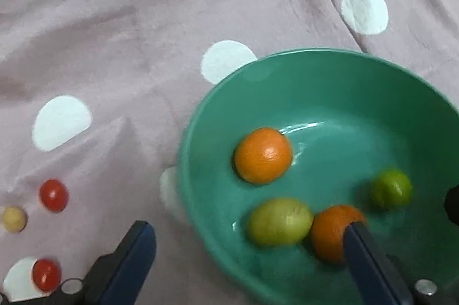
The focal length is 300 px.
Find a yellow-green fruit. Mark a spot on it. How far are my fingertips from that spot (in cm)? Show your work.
Where the fingertips would meet: pixel (252, 225), depth ~ 13.1 cm
Yellow-green fruit: pixel (280, 221), depth ~ 19.2 cm
Ahead = object depth - fingertip depth = 19.2 - 13.1 = 6.1 cm
Right of the fingertips ~ 1.9 cm
Down from the fingertips ~ 1.3 cm
Distance = sqrt(ahead**2 + right**2 + down**2) = sqrt(6.1**2 + 1.9**2 + 1.3**2) = 6.5 cm
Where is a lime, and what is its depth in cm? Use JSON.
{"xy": [391, 189], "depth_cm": 20.5}
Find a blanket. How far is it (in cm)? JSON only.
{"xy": [104, 47], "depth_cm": 28.4}
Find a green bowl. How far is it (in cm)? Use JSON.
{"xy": [203, 131], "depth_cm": 19.6}
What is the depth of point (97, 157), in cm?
25.2
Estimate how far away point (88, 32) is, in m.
0.26
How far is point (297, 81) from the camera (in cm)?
24.9
